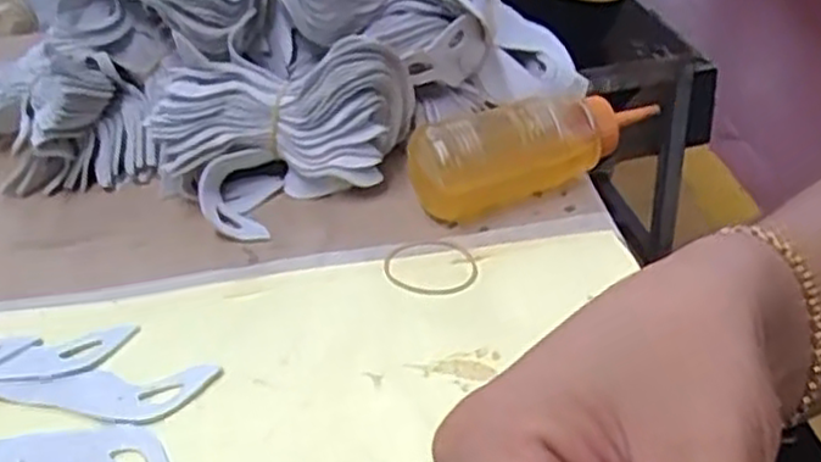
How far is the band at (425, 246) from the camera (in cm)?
44.3
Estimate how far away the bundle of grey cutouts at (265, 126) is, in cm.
49.0
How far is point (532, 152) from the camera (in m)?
0.46
